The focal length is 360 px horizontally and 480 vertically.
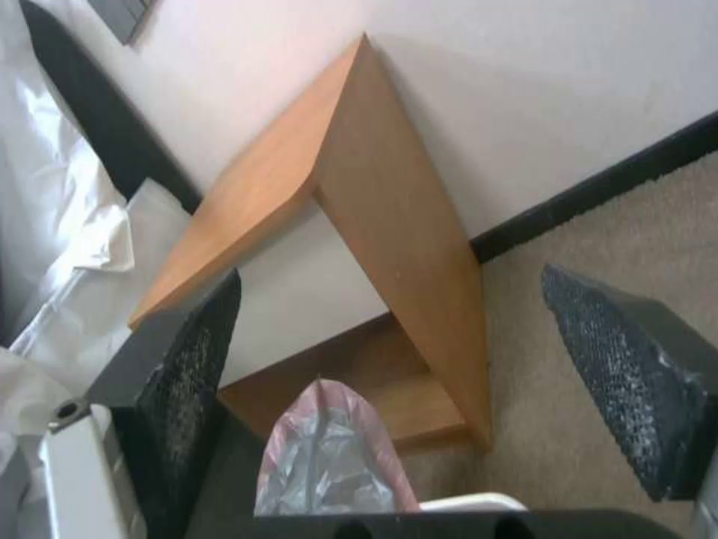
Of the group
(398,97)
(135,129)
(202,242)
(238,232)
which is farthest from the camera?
(135,129)

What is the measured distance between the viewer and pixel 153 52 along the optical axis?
26.37 inches

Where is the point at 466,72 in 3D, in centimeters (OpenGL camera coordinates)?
(17.9, 24.8, -60.6)

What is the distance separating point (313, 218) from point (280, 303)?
0.420 ft

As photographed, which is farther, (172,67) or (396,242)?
(172,67)

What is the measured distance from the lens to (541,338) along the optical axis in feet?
2.05

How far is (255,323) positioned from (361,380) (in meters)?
0.30

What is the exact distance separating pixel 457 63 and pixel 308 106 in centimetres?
25.5

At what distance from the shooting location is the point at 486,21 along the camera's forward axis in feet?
1.84

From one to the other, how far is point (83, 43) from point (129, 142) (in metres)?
0.15

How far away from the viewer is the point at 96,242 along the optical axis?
616 millimetres

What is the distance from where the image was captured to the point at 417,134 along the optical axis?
672 mm

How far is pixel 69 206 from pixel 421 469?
717 mm

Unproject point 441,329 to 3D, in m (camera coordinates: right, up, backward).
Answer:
(0.121, -0.067, -0.534)

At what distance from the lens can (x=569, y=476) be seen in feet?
1.62

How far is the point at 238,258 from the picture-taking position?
43.7 centimetres

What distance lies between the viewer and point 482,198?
729mm

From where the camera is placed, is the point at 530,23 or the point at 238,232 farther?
the point at 530,23

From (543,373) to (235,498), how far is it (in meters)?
0.63

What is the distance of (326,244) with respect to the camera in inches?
16.18

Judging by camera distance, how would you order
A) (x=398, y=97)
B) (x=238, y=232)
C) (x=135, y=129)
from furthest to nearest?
(x=135, y=129) > (x=398, y=97) > (x=238, y=232)

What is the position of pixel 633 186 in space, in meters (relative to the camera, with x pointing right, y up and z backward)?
(0.500, 0.114, -0.657)
